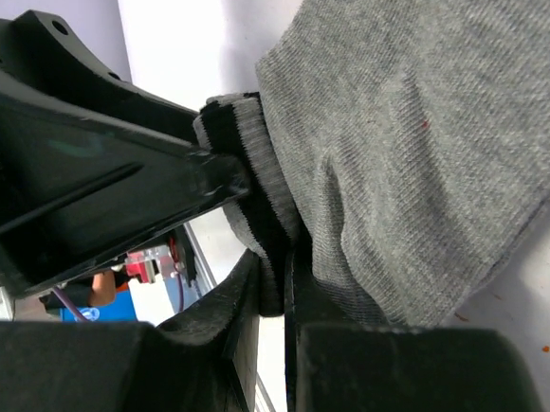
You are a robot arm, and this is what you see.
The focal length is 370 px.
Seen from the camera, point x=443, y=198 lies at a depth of 0.071 metres.
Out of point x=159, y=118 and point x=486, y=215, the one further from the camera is point x=159, y=118.
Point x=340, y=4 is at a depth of 0.084 metres.
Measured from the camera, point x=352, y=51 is 0.086 metres away.
